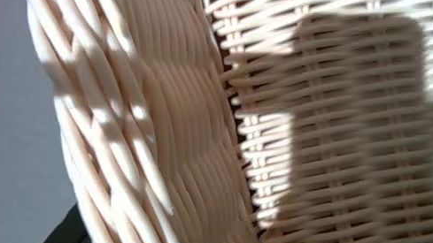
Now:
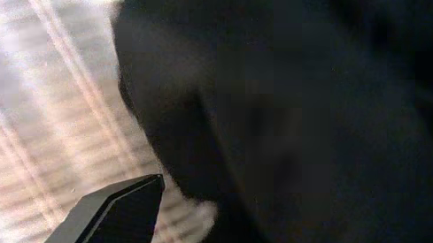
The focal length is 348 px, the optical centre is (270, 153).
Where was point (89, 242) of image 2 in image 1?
on the gripper
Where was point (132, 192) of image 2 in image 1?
on the gripper
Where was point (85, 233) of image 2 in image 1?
on the gripper
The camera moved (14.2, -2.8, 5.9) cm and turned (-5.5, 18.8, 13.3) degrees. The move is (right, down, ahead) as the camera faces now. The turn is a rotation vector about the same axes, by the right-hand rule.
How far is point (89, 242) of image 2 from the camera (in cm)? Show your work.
In image 1: it moves with the camera, so can't triangulate
Depth by eye ≈ 7.6 cm
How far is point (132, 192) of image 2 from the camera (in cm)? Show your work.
In image 1: it moves with the camera, so can't triangulate
Depth by eye ≈ 9.4 cm
